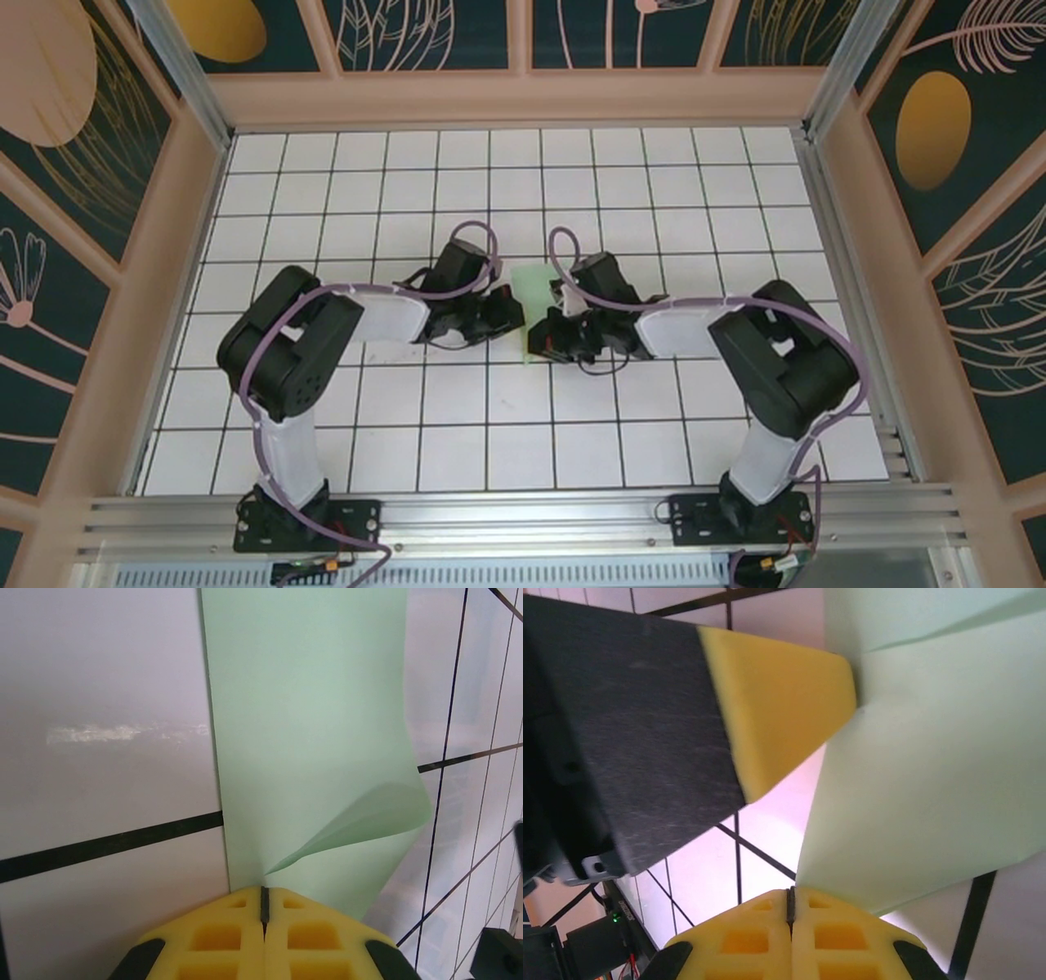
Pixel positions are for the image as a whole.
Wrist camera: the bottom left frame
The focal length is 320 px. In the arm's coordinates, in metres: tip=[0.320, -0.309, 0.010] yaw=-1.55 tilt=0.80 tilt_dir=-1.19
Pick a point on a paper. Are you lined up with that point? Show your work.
Paper: at (310, 735)
Going straight down, the gripper lands at: (257, 899)
Offset right in the image ~ 0.022 m
Offset up in the image ~ 0.048 m
Image right, in the arm's axes = (cos(yaw), sin(yaw)) = (cos(-1.55), sin(-1.55)) = (0.021, -1.000)
Image up, in the arm's axes = (-sin(yaw), cos(yaw)) = (1.000, 0.021)
Move = offset right * image right + offset up * image up = 0.022 * (0.021, -1.000) + 0.048 * (1.000, 0.021) = (0.048, -0.021) m
New position = tip + move = (0.320, -0.309) + (0.048, -0.021) = (0.368, -0.330) m
Distance to move = sqrt(0.048**2 + (-0.021)**2) = 0.052 m
Lined up (within 0.02 m)? 0.052 >= 0.02, so no
